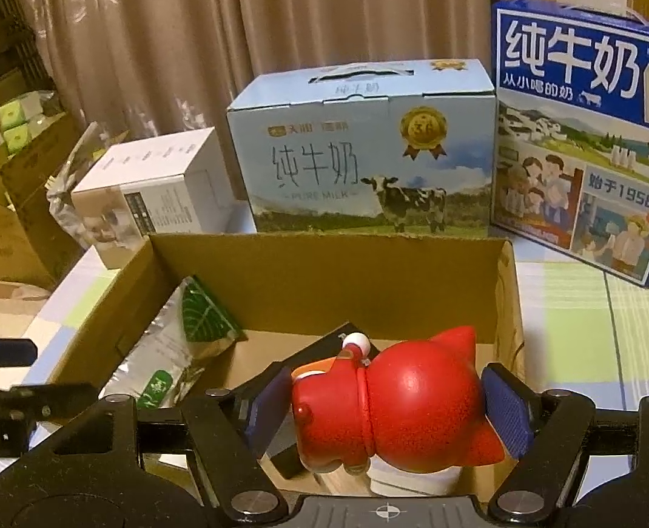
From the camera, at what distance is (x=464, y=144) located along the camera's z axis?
16.91 inches

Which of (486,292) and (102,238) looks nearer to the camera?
(486,292)

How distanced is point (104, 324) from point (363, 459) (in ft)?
1.024

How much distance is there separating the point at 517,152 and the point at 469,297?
20.0 centimetres

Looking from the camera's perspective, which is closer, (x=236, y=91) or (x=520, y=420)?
(x=520, y=420)

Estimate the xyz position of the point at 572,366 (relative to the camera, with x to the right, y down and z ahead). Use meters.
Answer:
(0.231, 0.098, 0.376)

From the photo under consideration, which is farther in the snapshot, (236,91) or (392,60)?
(236,91)

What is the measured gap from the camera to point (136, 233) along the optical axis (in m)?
0.570

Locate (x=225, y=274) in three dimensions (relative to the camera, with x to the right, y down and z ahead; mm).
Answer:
(-96, 10, 433)

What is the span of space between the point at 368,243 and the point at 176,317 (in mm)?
196

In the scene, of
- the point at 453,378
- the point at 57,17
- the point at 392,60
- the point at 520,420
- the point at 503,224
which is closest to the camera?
the point at 520,420

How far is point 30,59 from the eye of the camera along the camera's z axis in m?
1.509

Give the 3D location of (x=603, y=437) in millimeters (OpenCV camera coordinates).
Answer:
(56, 36, 75)

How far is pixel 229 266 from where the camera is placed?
0.425 meters

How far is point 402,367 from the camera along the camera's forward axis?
123 millimetres

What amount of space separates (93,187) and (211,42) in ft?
3.535

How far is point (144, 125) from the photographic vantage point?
160.0cm

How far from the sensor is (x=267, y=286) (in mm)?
430

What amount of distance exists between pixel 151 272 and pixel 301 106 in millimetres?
218

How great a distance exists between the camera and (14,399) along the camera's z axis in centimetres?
16.5

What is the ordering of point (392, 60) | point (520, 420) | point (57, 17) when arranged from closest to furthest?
1. point (520, 420)
2. point (392, 60)
3. point (57, 17)

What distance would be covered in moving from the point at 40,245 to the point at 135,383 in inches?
38.25

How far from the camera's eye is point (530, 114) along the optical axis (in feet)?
1.400
